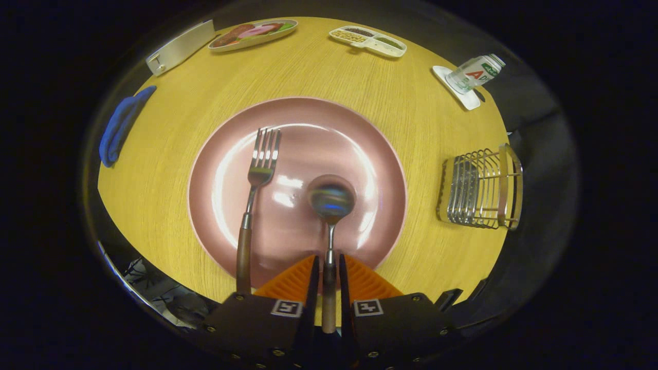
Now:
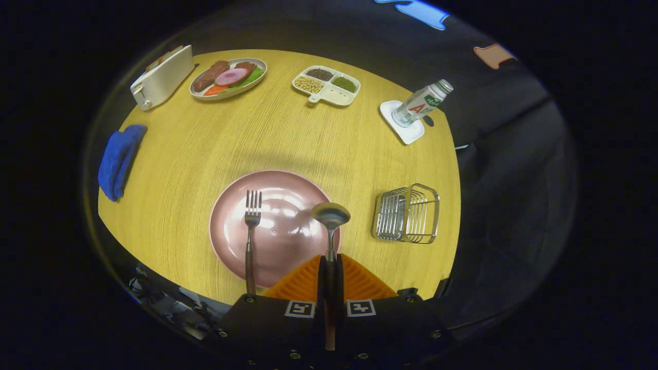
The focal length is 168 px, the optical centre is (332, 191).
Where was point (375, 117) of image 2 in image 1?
[429, 76]
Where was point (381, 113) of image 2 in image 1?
[434, 73]
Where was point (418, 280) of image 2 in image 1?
[464, 279]
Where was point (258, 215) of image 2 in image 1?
[272, 165]
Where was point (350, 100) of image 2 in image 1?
[399, 54]
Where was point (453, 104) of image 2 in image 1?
[496, 86]
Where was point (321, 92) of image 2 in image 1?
[364, 43]
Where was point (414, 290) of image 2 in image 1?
[457, 291]
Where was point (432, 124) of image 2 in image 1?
[483, 100]
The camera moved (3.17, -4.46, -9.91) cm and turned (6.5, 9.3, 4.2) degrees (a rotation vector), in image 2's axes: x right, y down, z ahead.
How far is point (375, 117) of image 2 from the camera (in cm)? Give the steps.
Same point in image 1: (429, 76)
Lens distortion: too large to triangulate
Depth: about 38.0 cm
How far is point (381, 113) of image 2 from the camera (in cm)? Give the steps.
Same point in image 1: (434, 73)
Lens distortion: too large to triangulate
Depth: about 39.1 cm
